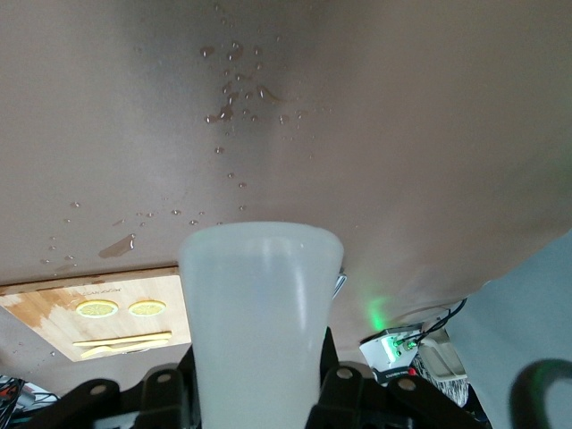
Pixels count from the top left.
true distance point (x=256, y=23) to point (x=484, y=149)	35.2 centimeters
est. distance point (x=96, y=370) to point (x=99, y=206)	64.5 centimeters
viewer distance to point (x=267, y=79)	30.2 centimeters
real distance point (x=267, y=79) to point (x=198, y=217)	20.6 centimeters
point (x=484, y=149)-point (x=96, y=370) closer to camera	point (x=484, y=149)
